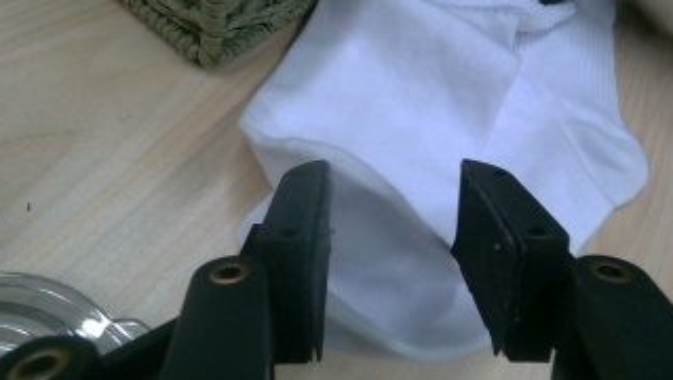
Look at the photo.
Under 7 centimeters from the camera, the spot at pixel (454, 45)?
Nope.
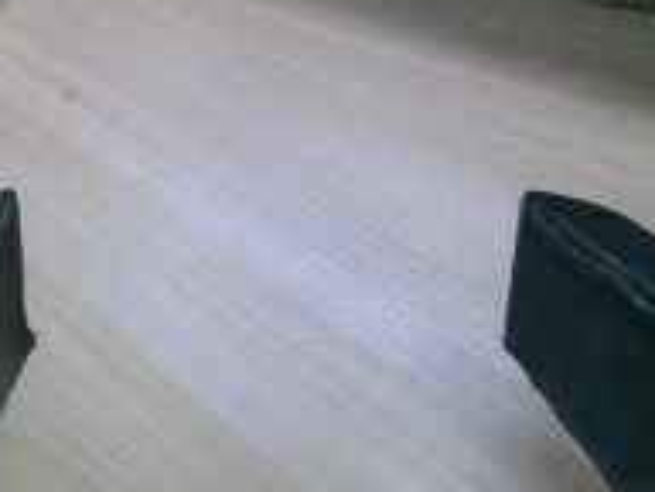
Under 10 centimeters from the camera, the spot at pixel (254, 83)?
Nope.
